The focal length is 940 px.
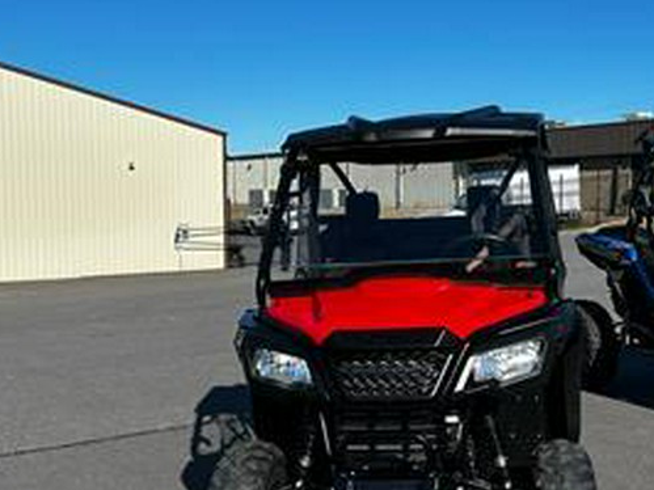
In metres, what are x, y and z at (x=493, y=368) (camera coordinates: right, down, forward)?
(0.64, 0.47, 3.55)

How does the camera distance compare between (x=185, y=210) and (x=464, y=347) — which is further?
(x=185, y=210)

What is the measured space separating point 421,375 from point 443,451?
1.07 feet

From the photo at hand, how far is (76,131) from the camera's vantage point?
21.9m

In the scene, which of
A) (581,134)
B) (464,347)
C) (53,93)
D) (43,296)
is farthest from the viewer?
(581,134)

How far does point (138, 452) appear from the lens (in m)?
6.34

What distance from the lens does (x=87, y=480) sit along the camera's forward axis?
18.9ft

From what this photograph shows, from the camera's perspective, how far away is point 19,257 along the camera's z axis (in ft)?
69.2

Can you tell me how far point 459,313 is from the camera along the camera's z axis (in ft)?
11.9

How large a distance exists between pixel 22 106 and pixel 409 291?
18949 millimetres

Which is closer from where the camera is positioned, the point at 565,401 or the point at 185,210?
the point at 565,401

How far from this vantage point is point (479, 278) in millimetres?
4010

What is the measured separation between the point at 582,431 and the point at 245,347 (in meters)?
3.45

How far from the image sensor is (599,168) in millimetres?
45807

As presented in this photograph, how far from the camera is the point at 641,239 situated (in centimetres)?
797

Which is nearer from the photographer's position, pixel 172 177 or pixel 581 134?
pixel 172 177

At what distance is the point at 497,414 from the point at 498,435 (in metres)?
0.09

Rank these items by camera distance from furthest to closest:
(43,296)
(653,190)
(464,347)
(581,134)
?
(581,134) → (43,296) → (653,190) → (464,347)

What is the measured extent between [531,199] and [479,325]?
97 centimetres

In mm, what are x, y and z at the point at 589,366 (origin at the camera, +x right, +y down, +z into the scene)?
(2208, 1021, 7800)

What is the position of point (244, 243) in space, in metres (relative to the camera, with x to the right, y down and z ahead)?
(-2.83, -0.06, 32.56)

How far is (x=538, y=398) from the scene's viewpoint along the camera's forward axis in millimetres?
3731

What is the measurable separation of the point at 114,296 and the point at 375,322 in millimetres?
14421
